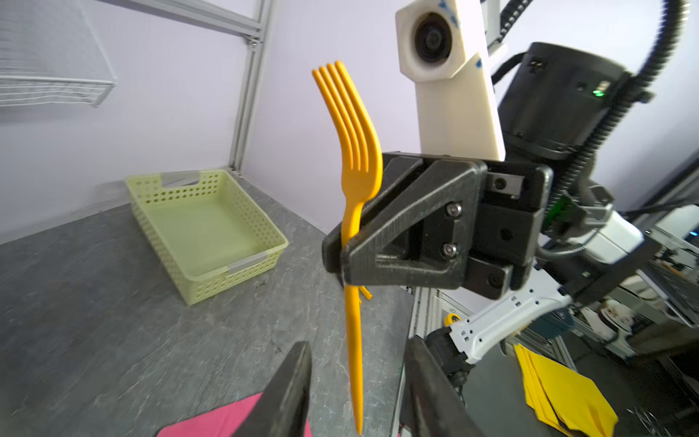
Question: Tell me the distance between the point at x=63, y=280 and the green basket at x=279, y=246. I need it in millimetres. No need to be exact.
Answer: 340 millimeters.

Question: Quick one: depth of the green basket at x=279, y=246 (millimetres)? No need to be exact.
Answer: 537 millimeters.

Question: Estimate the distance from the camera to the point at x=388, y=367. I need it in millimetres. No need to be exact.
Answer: 527 millimeters.

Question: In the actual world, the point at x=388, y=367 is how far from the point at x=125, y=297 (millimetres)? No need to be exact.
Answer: 506 millimeters.

